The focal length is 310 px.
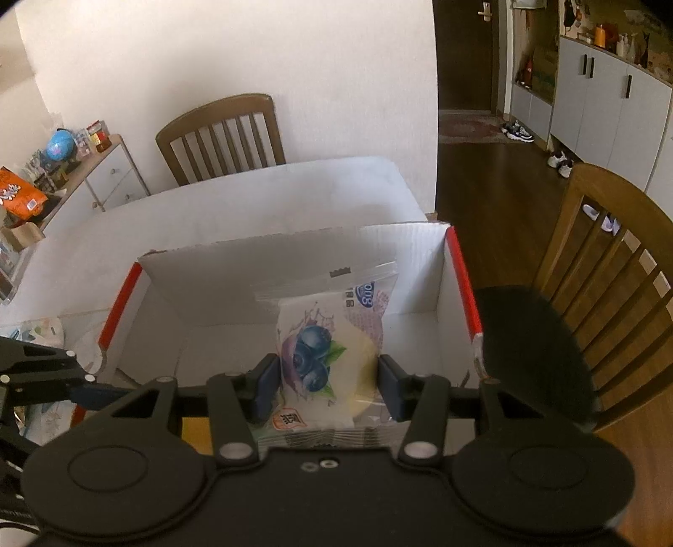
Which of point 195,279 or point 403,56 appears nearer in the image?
point 195,279

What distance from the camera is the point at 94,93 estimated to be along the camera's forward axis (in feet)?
2.708

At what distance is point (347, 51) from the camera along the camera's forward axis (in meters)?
0.858

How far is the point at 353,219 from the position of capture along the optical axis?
0.411 meters

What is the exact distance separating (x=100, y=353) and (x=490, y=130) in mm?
2806

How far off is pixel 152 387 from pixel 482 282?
137.6 cm

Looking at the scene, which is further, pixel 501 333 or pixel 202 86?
pixel 202 86

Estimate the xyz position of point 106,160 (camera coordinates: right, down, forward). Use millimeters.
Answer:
(-893, -508, 937)

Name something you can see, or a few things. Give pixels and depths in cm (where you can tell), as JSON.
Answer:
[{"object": "worktop", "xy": [253, 197], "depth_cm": 48.7}, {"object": "wooden chair", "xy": [606, 277]}, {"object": "clear-sealed blueberry snack packet", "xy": [328, 345]}]

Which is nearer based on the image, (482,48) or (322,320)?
(322,320)

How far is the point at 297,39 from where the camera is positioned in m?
0.817

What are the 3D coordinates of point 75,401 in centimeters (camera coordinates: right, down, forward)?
(-15.7, 7.0, 13.6)

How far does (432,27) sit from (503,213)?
106.7cm

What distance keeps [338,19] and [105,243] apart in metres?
0.974

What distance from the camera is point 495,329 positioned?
1.986 ft

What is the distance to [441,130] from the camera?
2146 millimetres

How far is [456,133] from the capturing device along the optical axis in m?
2.106

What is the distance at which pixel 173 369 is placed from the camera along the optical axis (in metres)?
0.294
